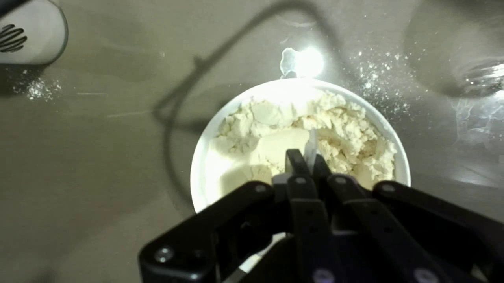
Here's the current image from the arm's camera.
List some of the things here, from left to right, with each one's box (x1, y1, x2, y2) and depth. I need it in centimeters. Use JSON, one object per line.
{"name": "white cup", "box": [0, 0, 68, 65], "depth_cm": 25.6}
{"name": "white flour", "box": [13, 70, 62, 101], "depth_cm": 30.6}
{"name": "white bowl", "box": [190, 79, 411, 272], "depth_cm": 23.1}
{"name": "white flour", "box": [209, 92, 397, 194], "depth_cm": 21.7}
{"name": "white flour", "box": [358, 48, 410, 119], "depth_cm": 26.0}

